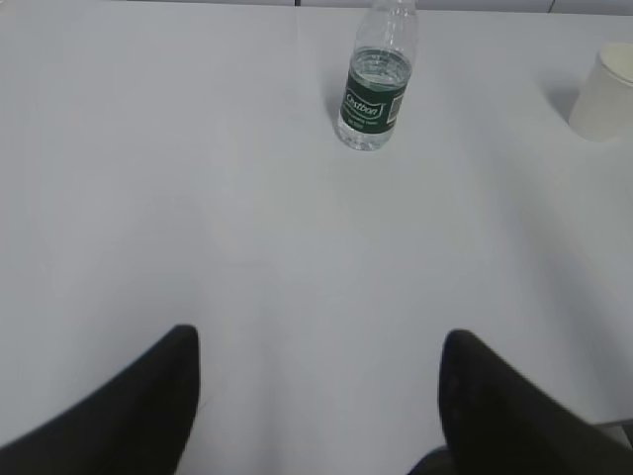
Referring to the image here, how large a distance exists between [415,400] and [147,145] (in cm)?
33.3

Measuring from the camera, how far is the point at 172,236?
0.408 m

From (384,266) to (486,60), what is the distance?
36.4 centimetres

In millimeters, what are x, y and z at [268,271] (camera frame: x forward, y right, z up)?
(395, -39, -41)

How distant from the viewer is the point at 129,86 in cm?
52.7

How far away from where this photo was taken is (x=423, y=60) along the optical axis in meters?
0.614

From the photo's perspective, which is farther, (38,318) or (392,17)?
(392,17)

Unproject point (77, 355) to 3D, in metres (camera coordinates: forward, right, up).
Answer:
(0.337, -0.164, -0.092)

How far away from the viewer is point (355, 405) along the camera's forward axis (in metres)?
0.334

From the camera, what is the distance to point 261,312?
1.218 feet

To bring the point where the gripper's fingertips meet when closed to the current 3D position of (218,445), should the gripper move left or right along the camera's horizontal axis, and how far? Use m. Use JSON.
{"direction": "left", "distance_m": 0.064}

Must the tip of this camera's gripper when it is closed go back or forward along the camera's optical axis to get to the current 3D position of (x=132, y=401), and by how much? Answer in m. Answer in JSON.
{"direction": "back", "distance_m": 0.037}

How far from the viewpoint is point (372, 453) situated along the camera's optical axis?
0.315 m

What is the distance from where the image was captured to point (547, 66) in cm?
63.0

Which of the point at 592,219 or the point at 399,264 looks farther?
the point at 592,219

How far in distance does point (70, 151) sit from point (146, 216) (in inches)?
4.36

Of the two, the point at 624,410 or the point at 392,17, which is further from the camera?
the point at 392,17

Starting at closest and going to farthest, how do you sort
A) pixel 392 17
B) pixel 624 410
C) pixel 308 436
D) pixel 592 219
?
1. pixel 308 436
2. pixel 624 410
3. pixel 392 17
4. pixel 592 219

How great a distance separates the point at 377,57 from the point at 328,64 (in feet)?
0.565

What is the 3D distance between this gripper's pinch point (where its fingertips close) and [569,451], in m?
0.060

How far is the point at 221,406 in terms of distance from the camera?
12.80 inches

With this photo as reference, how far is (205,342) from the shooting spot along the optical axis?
35.2cm

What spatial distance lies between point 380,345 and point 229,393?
0.113 m

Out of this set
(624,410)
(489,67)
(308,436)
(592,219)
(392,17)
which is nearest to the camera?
(308,436)

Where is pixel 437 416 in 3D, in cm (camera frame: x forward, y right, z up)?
(33.4, 8.3, -13.3)

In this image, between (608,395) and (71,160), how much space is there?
48.2 centimetres

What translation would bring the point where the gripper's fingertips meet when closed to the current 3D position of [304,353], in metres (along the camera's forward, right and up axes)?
(0.233, -0.011, -0.064)
